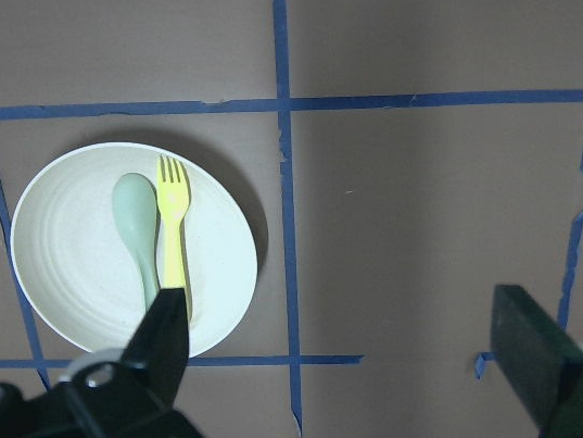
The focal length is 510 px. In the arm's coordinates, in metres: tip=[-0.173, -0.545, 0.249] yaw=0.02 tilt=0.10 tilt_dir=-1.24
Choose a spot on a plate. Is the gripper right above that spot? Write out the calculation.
Plate: pixel (65, 243)
Where the gripper would land: (313, 130)
Error right in the picture ≈ -0.213 m
Error up in the picture ≈ -0.097 m
Picture right, in the arm's axes = (cos(yaw), sin(yaw)) = (cos(0.02), sin(0.02)) = (1.000, 0.020)
Picture up, in the arm's axes = (-sin(yaw), cos(yaw)) = (-0.020, 1.000)
Move = error right · picture right + error up · picture up = -0.213 · (1.000, 0.020) + (-0.097) · (-0.020, 1.000) = (-0.211, -0.101) m
Target = tip + move = (-0.173, -0.545) + (-0.211, -0.101) = (-0.384, -0.646) m
Distance to move = √((-0.211)² + (-0.101)²) = 0.234 m
Lined up (within 0.02 m)? 0.234 ≥ 0.02, so no
